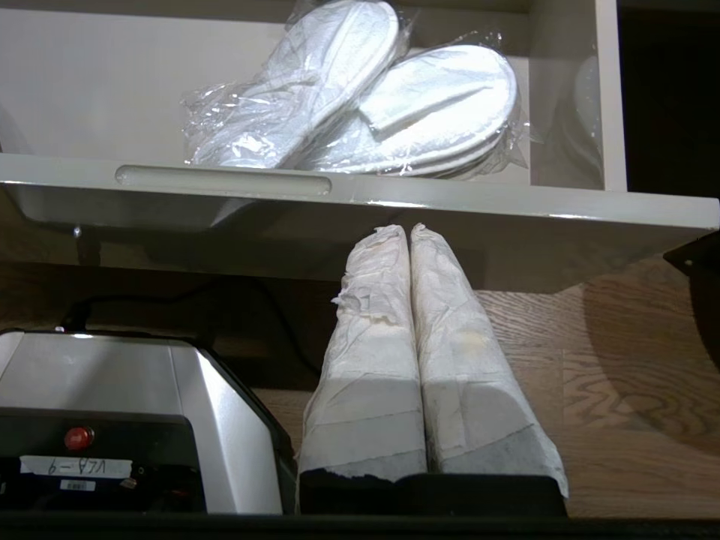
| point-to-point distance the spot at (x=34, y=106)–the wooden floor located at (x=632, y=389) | 95.4cm |
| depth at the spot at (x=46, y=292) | 85.9cm |
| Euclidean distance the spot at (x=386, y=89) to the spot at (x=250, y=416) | 40.5cm |
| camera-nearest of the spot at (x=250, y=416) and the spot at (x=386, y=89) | The spot at (x=386, y=89) |
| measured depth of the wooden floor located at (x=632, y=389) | 81.8cm |
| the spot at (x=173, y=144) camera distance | 50.2cm |
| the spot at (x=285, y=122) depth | 40.1cm |
